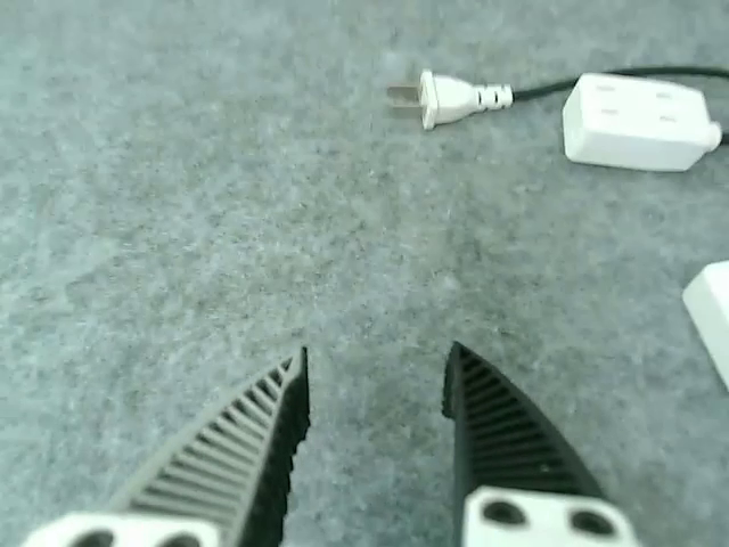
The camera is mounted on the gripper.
Operator: depth of the point at (x=598, y=132)
[A] 18.8 centimeters [B] 41.0 centimeters
Robot: [A] 18.8 centimeters
Operator: Distance of the outlet socket block near (x=638, y=105) relative to the point at (x=669, y=211)?
[A] 1.9 centimeters [B] 4.1 centimeters
Robot: [B] 4.1 centimeters
Operator: Quick one: depth of the outlet socket block near (x=638, y=105)?
[A] 56.9 centimeters [B] 11.1 centimeters [C] 33.0 centimeters [D] 19.2 centimeters
Robot: [D] 19.2 centimeters
Operator: What distance separates the point at (x=84, y=339) from the camera?
[A] 12.1 centimeters [B] 28.6 centimeters [C] 18.6 centimeters [D] 44.0 centimeters
Robot: [C] 18.6 centimeters
Operator: Tell me by how much the point at (x=427, y=242) is farther from the camera than the point at (x=641, y=458).
[A] 0.4 centimeters [B] 0.9 centimeters [C] 4.0 centimeters [D] 1.9 centimeters
Robot: [C] 4.0 centimeters
Operator: what depth is the point at (x=5, y=494) at
[A] 28.8 centimeters [B] 5.1 centimeters [C] 9.1 centimeters [D] 16.2 centimeters
Robot: [D] 16.2 centimeters
Operator: So how far is the point at (x=427, y=242) from the point at (x=655, y=280)?
[A] 5.7 centimeters [B] 2.9 centimeters [C] 8.1 centimeters [D] 4.0 centimeters
Robot: [C] 8.1 centimeters
Operator: Tell me the distance from the viewpoint to the point at (x=669, y=211).
[A] 19.5 centimeters [B] 33.2 centimeters
Robot: [A] 19.5 centimeters
